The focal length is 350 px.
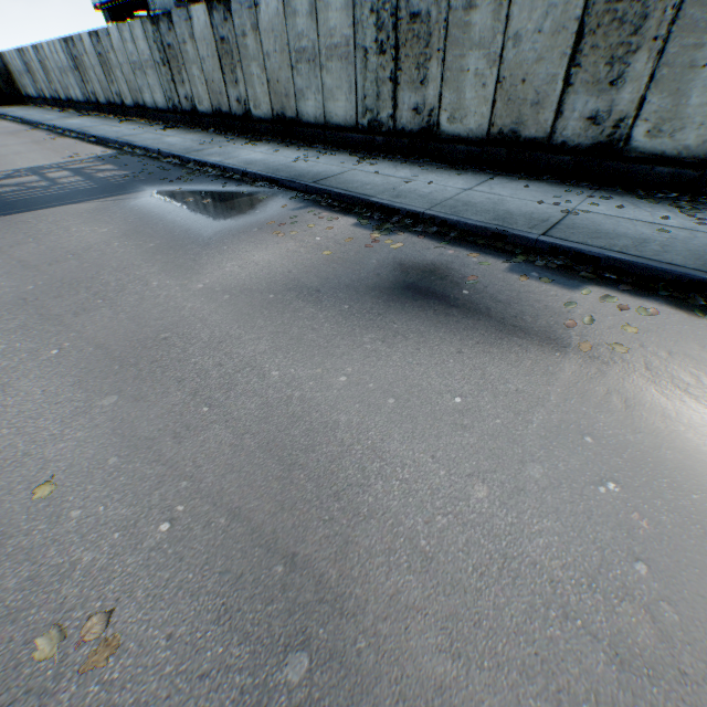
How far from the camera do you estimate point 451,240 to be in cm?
543

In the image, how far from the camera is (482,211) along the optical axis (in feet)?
18.9

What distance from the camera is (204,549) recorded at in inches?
84.0

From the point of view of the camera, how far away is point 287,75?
33.1ft

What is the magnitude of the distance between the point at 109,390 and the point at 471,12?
8623 millimetres

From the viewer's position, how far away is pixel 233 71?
11.5 metres

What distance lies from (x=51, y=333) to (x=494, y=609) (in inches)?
193

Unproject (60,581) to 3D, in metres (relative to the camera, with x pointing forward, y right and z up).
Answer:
(2.04, -1.69, -1.31)

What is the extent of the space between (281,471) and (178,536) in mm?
722

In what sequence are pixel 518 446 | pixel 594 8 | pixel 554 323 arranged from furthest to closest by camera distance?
pixel 594 8
pixel 554 323
pixel 518 446

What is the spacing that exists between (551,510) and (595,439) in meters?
0.76

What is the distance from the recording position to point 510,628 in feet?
5.85

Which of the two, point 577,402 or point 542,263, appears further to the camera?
point 542,263

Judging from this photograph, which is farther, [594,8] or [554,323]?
[594,8]

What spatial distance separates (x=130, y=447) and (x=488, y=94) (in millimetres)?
8466

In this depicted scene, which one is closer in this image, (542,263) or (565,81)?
(542,263)

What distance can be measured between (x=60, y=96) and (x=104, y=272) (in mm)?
29535

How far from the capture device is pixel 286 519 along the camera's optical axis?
7.38ft

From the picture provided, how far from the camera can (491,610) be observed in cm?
184

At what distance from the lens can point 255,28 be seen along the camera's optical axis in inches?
395

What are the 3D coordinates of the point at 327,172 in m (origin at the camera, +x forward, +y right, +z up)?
(8.11, -0.60, 4.14)

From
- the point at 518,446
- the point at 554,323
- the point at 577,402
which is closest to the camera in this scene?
the point at 518,446

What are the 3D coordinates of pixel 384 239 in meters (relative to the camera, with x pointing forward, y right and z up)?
(5.58, 0.50, 1.80)
